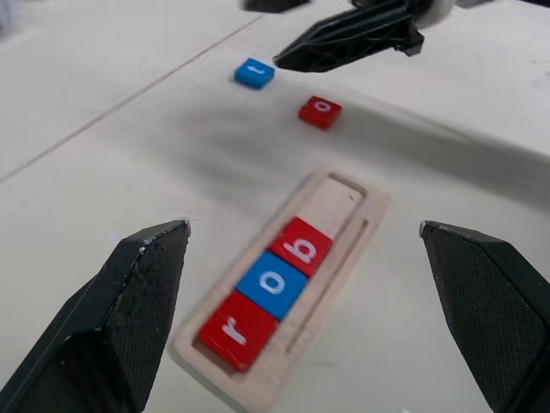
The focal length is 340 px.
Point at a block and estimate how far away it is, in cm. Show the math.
Location: (271, 283)
Opposite edges: (250, 267), (294, 300)
Size in pixels = sqrt((294 - 250)^2 + (300 - 267)^2) = 55 px
True size ≈ 3.1 cm
Distance = focal length * true size / size in pixels = 340 * 3.1 / 55 = 19.2 cm
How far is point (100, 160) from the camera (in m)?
0.235
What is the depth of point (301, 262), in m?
0.201
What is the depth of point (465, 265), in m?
0.079
